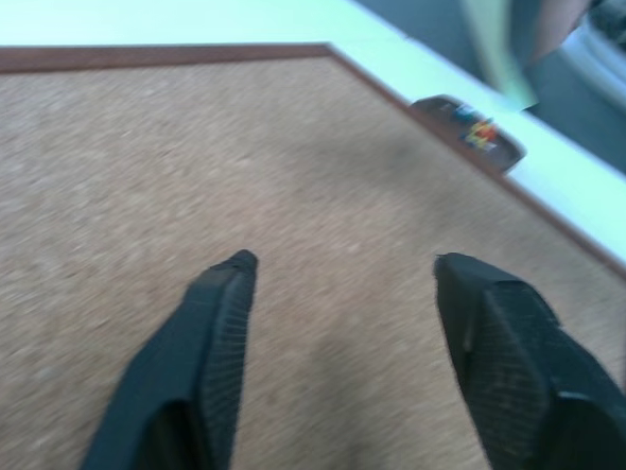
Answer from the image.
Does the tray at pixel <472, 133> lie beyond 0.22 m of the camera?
Yes.
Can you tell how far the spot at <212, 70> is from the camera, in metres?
It's roughly 0.230 m from the lens.
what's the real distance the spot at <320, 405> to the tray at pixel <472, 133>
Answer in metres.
Straight line: 0.273 m.
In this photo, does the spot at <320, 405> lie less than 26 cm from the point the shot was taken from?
Yes.
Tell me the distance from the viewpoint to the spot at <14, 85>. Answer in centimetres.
It's roughly 15.9 cm from the lens.
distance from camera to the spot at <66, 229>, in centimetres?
Approximately 12.3 cm.
